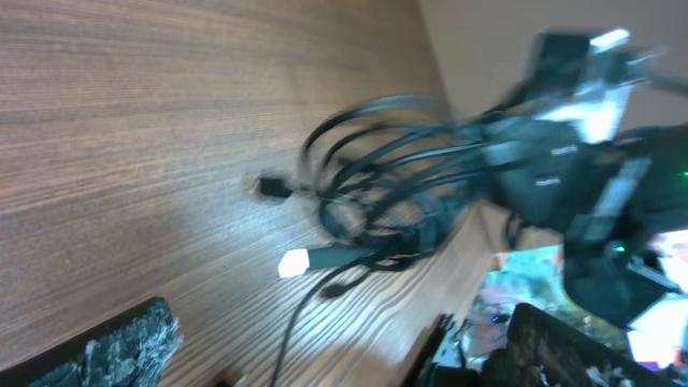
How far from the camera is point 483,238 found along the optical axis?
88.0 cm

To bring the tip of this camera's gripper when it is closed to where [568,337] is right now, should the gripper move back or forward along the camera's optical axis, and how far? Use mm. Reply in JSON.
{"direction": "back", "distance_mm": 23}

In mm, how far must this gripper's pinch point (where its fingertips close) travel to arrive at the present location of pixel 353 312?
348

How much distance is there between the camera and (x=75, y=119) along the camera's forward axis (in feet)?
0.781

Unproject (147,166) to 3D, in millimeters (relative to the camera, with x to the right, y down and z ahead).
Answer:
(-153, -22, 270)

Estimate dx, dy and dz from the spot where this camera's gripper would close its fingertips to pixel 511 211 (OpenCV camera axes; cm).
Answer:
(10.6, -2.3, 12.4)

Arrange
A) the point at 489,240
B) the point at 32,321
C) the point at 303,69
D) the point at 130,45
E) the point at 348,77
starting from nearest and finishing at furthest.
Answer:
the point at 32,321 < the point at 130,45 < the point at 303,69 < the point at 348,77 < the point at 489,240

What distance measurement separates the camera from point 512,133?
196 mm

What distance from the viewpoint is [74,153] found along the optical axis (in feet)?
0.766

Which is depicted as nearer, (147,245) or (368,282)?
(147,245)

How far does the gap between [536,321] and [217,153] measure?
0.975 feet

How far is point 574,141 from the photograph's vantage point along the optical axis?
0.209 metres

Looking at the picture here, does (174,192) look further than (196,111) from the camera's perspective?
No

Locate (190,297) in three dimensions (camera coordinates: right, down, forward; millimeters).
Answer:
(-122, 81, 275)

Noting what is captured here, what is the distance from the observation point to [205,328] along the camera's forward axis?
0.915 ft

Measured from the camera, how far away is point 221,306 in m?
0.294

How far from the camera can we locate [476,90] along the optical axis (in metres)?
0.847

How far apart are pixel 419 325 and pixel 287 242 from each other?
29.4cm

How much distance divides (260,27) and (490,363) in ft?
1.638

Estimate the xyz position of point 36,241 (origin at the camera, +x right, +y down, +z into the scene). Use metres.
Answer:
(-0.187, 0.028, 0.209)

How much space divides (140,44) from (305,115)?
19.2 cm

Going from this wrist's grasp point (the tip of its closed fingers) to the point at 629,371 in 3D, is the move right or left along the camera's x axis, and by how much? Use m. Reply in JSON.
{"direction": "right", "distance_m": 0.050}

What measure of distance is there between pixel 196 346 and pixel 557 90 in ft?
1.061

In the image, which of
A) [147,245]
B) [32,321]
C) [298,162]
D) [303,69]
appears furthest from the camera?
[303,69]

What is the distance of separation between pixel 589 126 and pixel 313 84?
32.1cm

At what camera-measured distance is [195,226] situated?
290 millimetres

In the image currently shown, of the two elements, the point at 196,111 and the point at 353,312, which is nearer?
the point at 196,111
